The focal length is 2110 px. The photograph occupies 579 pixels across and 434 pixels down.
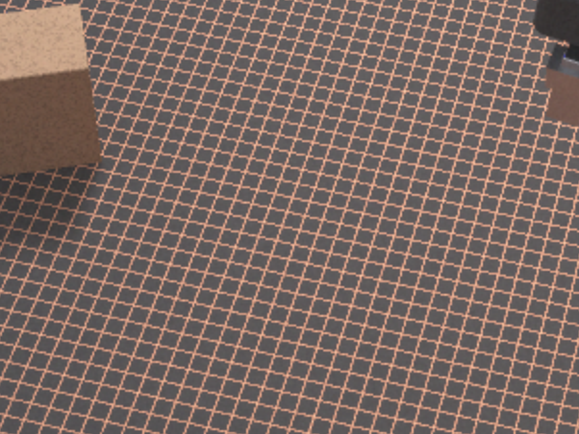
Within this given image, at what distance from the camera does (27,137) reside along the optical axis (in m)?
1.321

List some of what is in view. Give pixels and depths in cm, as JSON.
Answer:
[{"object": "box", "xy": [24, 91], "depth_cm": 128.6}]

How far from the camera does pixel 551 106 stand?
1020mm

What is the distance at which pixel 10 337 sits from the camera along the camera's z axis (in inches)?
50.25

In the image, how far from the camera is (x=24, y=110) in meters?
1.300

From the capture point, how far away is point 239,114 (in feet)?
4.510
